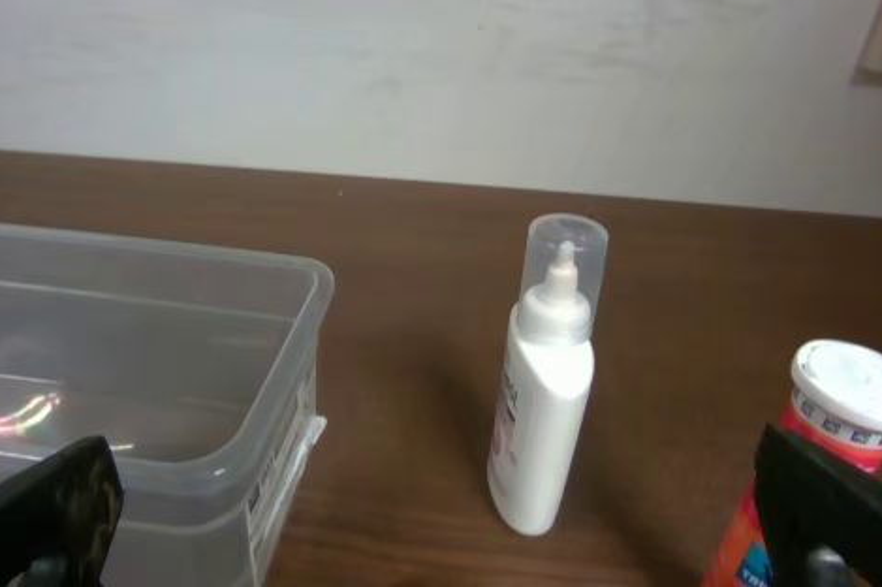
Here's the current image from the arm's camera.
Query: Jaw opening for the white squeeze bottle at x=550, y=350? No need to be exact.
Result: I'd put it at 3 centimetres.
